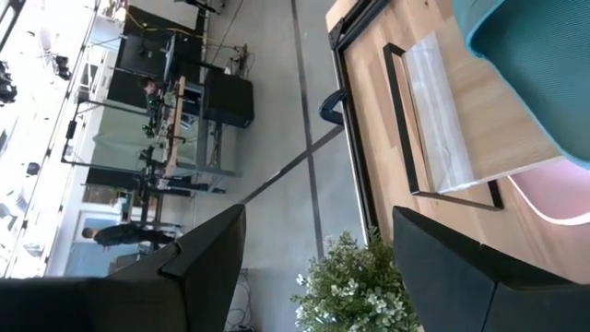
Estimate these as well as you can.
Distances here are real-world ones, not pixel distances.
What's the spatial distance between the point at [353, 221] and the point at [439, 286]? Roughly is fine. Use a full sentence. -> In the real scene, the point at [353, 221] and the point at [439, 286] are separated by 1.8 meters, point to point.
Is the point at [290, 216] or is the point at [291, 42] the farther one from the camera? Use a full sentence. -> Between the point at [290, 216] and the point at [291, 42], the more distant from the lens is the point at [291, 42].
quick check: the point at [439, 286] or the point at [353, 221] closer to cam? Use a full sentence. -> Between the point at [439, 286] and the point at [353, 221], the one that comes first in depth is the point at [439, 286].
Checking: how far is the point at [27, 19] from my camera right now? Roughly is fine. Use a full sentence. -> The estimated depth of the point at [27, 19] from the camera is 3.9 meters.
